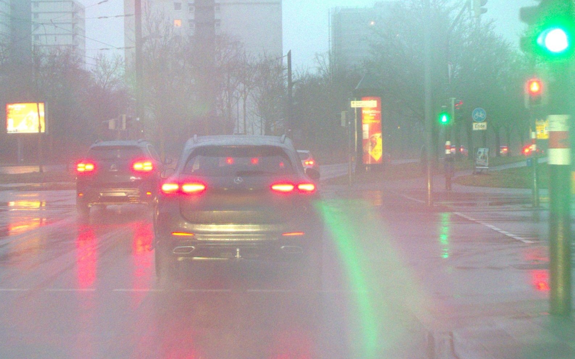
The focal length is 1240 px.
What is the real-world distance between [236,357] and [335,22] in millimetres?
36624

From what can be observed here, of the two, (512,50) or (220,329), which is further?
(220,329)

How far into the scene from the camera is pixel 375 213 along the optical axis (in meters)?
12.7

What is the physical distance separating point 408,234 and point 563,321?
2.32 metres

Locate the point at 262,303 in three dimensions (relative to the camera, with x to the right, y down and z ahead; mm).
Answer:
(-251, 1258, 12649)

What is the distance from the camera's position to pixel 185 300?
12.7 m

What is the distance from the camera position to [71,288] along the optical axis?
1254 cm

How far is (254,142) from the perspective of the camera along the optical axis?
12.7 meters

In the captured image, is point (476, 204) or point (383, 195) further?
point (383, 195)

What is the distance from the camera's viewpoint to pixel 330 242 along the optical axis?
12.8 metres

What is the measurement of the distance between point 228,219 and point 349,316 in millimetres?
1576

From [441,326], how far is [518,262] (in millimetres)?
878

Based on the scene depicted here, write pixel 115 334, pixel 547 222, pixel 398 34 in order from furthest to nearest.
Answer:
pixel 398 34
pixel 115 334
pixel 547 222

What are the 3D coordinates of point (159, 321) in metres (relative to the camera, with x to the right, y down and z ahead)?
(-1.31, 1.44, 12.67)

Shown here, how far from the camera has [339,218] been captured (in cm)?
1274

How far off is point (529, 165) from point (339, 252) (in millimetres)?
2600

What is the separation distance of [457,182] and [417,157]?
1.68m

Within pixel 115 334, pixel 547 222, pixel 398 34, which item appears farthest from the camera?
pixel 398 34

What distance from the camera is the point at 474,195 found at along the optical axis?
10.9 metres

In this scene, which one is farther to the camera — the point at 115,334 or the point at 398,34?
the point at 398,34

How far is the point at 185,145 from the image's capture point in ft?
41.5

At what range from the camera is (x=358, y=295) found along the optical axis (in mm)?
12669

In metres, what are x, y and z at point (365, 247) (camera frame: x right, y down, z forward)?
(0.79, 0.69, 12.67)
